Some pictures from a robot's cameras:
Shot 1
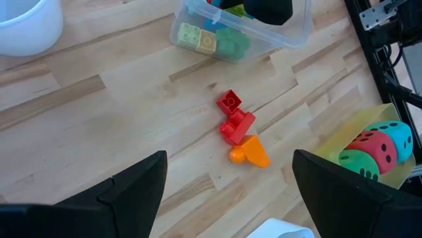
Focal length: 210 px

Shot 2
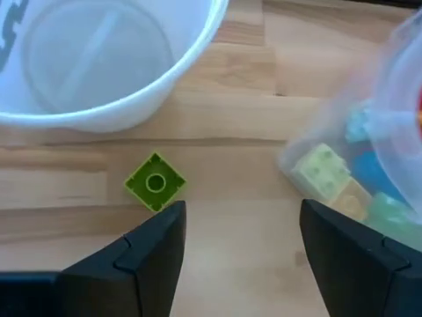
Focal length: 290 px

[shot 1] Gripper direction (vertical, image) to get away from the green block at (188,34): down.
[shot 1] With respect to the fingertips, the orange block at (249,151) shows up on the right side of the frame.
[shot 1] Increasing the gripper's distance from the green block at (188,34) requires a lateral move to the right.
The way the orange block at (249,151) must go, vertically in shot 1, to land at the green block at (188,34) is up.
